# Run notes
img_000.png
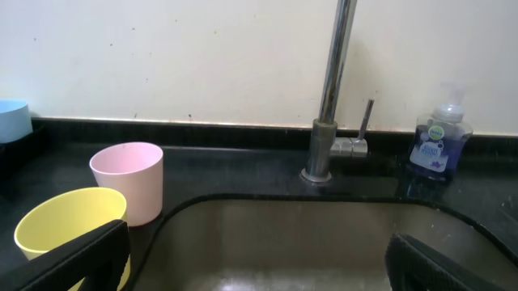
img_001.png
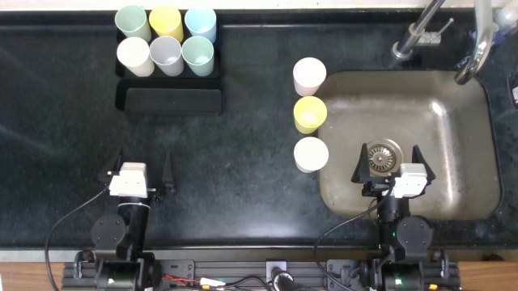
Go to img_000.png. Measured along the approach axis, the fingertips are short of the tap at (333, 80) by 0.240 m.
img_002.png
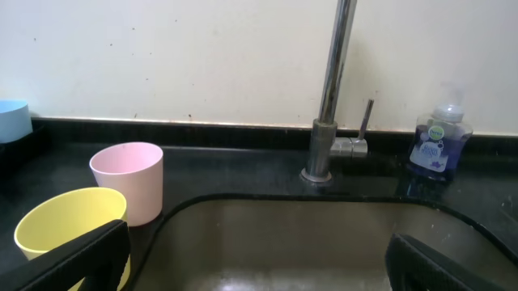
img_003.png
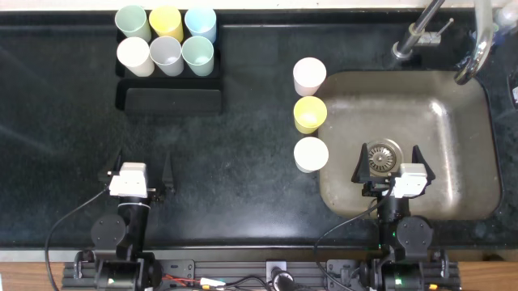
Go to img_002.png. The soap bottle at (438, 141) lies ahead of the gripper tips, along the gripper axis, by 0.241 m.
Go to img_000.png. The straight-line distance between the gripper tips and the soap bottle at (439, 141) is 0.346 m.
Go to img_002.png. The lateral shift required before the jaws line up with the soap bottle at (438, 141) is 0.222 m right.
